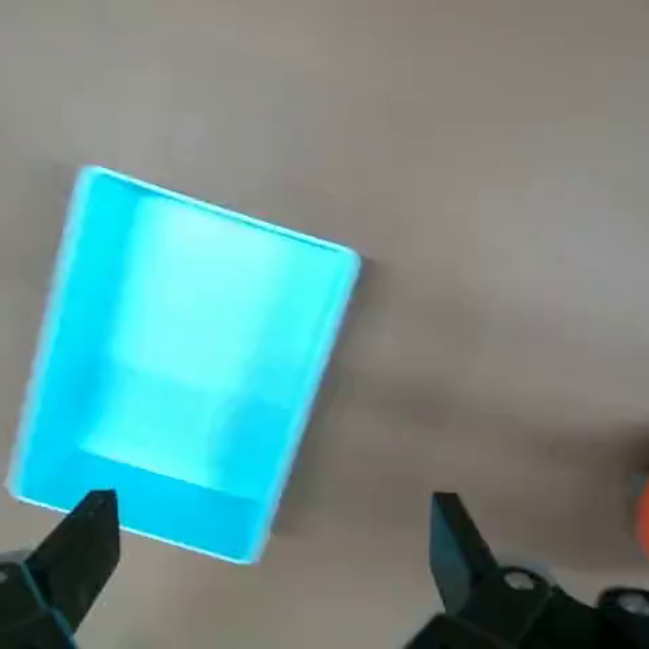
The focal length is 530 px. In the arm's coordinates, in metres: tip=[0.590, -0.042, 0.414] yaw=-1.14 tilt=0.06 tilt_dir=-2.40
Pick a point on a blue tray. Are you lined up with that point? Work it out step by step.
Blue tray: pixel (196, 313)
Where the gripper would land: (297, 306)
Offset right in the image ≈ -0.109 m
Offset up in the image ≈ -0.006 m
Image right, in the arm's axes = (cos(yaw), sin(yaw)) = (cos(-1.14), sin(-1.14)) = (0.418, -0.909)
Image up, in the arm's axes = (-sin(yaw), cos(yaw)) = (0.909, 0.418)
Move = offset right * image right + offset up * image up = -0.109 * (0.418, -0.909) + (-0.006) * (0.909, 0.418) = (-0.051, 0.097) m
New position = tip + move = (0.590, -0.042) + (-0.051, 0.097) = (0.539, 0.055) m
Length of the move = sqrt((-0.051)^2 + 0.097^2) = 0.110 m
Lined up (within 0.02 m)? 0.110 >= 0.02, so no
